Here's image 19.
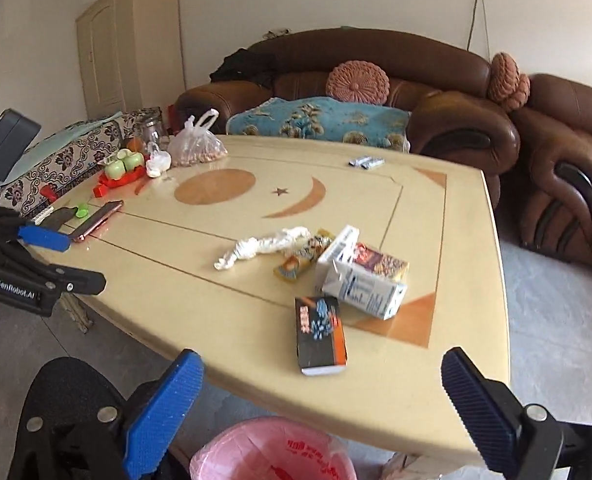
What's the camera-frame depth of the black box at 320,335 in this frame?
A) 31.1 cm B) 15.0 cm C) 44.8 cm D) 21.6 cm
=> A
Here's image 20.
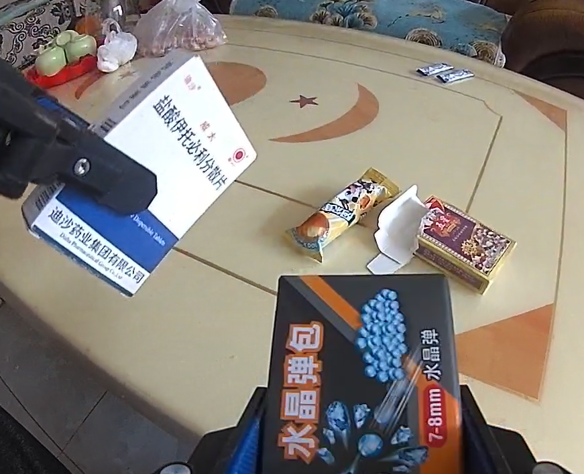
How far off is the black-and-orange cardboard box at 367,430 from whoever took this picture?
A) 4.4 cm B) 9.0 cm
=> B
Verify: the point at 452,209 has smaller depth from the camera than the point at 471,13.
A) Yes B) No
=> A
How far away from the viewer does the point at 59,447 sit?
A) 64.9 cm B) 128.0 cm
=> A
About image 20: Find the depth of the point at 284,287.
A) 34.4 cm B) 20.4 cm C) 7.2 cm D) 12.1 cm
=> D
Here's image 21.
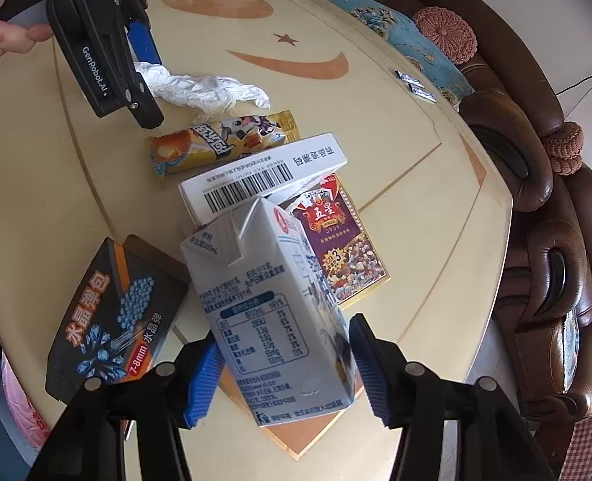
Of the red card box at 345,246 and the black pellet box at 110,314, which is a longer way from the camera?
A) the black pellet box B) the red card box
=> B
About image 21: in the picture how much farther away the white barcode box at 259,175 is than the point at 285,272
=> 2.1 cm
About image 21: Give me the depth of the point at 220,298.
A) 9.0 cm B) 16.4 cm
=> A
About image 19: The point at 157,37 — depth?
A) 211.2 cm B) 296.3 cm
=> A
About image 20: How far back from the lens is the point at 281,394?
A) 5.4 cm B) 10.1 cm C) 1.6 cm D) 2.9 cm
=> B
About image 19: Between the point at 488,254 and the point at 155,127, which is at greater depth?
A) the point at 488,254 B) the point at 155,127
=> B
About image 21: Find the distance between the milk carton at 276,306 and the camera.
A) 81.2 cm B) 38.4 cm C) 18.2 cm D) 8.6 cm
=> D
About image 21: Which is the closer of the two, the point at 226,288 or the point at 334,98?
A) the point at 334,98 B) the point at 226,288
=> B
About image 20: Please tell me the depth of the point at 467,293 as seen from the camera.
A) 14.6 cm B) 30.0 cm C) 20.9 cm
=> B
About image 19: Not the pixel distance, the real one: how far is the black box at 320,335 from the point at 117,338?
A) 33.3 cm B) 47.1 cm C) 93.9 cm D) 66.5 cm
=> C
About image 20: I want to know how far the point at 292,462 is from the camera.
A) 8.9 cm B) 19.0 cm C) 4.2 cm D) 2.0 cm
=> A
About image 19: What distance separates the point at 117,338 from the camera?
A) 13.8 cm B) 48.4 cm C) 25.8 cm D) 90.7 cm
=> D
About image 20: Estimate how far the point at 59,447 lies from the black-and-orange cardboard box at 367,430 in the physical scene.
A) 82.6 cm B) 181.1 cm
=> A
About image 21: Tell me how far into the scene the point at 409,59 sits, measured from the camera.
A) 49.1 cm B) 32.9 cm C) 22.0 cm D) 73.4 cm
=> D
